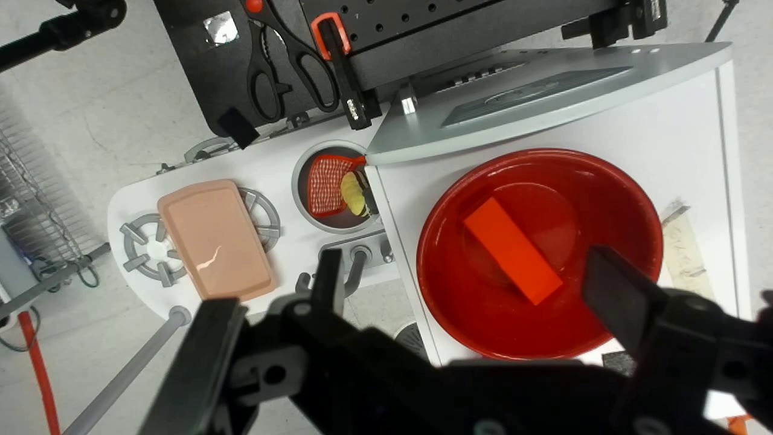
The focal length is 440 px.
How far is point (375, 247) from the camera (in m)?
0.756
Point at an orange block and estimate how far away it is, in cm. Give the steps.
Location: (490, 224)
Endpoints: (477, 209), (549, 294)
Span in the image = √((549 - 477)² + (294 - 209)²) = 111 px
Physical span ≈ 8.7 cm
Distance = focal length · physical span / span in the image = 440 · 8.7 / 111 = 34.5 cm
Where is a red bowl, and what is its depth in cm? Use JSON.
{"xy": [578, 206], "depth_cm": 33.0}
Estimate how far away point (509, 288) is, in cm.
35.2
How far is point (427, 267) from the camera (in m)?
0.309
